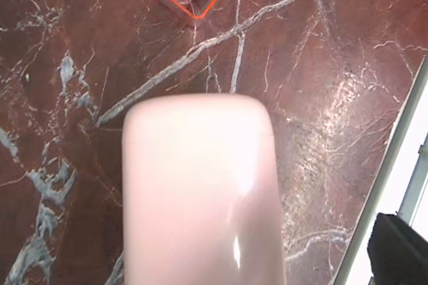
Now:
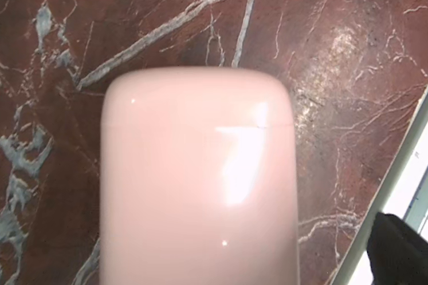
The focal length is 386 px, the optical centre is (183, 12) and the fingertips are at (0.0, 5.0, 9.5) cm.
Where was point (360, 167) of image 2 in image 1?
[346, 186]
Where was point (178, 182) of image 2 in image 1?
[185, 183]
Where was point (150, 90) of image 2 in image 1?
[159, 111]
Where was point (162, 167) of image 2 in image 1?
[171, 172]
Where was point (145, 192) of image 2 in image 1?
[159, 191]
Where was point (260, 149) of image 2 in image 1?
[252, 155]
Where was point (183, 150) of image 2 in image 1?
[188, 157]
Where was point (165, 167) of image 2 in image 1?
[174, 171]
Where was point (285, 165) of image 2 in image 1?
[268, 166]
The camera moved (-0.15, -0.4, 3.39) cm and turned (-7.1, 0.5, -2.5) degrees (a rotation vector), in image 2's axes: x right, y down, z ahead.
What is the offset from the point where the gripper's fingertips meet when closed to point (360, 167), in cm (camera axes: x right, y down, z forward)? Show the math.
In image 1: (346, 186)
Lens distortion: small
Without the rotation = (346, 186) rotated by (7.1, -0.5, 2.5) degrees = (328, 137)
Parallax in x = 328 - 360 = -32 px
Pixels from centre = 328 - 183 = 145 px
Depth = (focal length * move right - pixels from centre * move ahead) / parallax = (386 * (-0.15) - 145 * 3.39) / (-32) = (-57.9 - 491.55) / (-32) = -549.45 / (-32) = 17.2 cm
Right of the camera: about 7.9 cm
Down from the camera: about 6.5 cm
From the fingertips = (right, down, depth) - fingertips = (7.9, 6.5, 17.2) - (0.0, 5.0, 9.5) = (7.9, 1.5, 7.7) cm
Is that point where the fingertips would close? no
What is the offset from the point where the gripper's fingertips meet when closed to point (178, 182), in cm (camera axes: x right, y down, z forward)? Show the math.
In image 1: (185, 183)
Lens distortion: small
Without the rotation = (185, 183) rotated by (7.1, -0.5, 2.5) degrees = (176, 128)
Parallax in y = 128 - 182 = -54 px
Pixels from centre = 128 - 12 = 116 px
Depth = (focal length * move down - pixels from centre * move ahead) / parallax = (386 * (-0.4) - 116 * 3.39) / (-54) = (-154.4 - 393.24) / (-54) = -547.64 / (-54) = 10.1 cm
Right of the camera: about -0.1 cm
Down from the camera: about 4.2 cm
From the fingertips = (right, down, depth) - fingertips = (-0.1, 4.2, 10.1) - (0.0, 5.0, 9.5) = (-0.1, -0.8, 0.6) cm
Is that point where the fingertips would close? maybe
